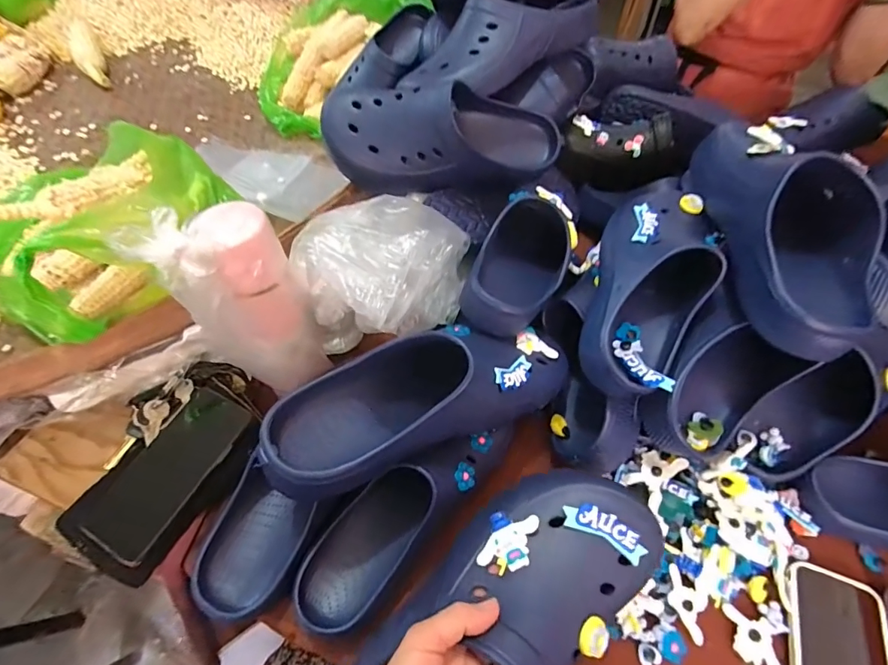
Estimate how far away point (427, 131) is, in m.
0.511
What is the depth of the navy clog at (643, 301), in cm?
45.1
